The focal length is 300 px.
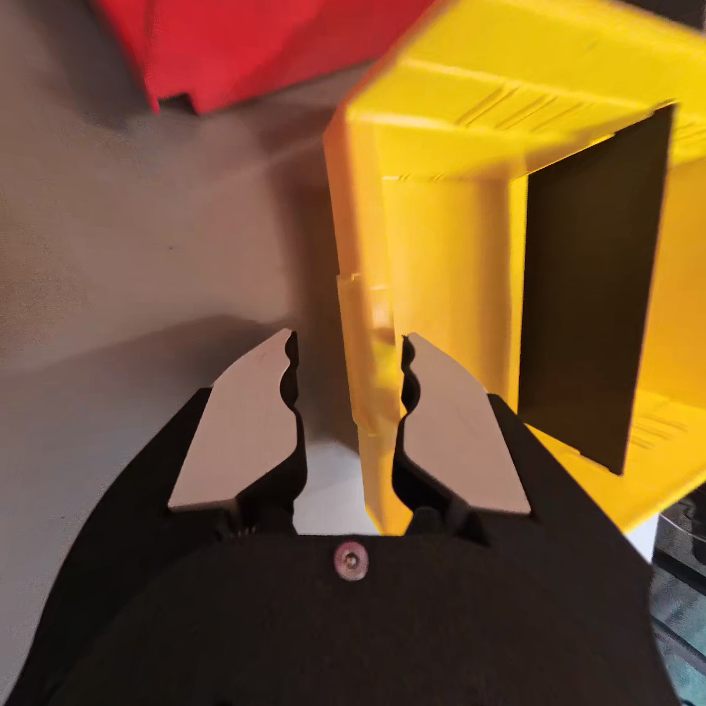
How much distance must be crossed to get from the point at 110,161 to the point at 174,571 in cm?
16.0

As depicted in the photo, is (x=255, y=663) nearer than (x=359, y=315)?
Yes

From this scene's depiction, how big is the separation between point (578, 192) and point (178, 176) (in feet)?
0.72

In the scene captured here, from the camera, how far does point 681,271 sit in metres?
0.24

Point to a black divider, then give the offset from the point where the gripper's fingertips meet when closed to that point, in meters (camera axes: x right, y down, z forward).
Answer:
(588, 275), offset (0.145, -0.039, 0.037)

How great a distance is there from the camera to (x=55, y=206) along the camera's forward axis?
12.2cm

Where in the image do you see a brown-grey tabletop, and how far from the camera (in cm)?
(134, 229), 13.4 cm

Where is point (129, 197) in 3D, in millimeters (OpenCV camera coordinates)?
(-99, -69, 131)

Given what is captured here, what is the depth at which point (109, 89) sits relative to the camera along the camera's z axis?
0.401ft

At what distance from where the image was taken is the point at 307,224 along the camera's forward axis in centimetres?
16.3

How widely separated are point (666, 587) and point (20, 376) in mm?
4295

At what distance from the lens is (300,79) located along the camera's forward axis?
14.4 centimetres

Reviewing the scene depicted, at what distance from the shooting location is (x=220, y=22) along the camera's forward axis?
3.43 inches

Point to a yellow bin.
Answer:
(450, 244)

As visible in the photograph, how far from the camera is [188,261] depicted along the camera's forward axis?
0.473 feet

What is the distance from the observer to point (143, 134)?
0.13 m

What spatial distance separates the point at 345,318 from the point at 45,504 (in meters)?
0.17

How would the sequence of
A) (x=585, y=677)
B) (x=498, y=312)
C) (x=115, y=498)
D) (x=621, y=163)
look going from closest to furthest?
1. (x=585, y=677)
2. (x=115, y=498)
3. (x=621, y=163)
4. (x=498, y=312)

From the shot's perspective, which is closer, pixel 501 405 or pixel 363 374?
pixel 501 405

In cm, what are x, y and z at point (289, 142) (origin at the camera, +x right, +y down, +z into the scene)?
(-3.2, -10.8, 15.2)
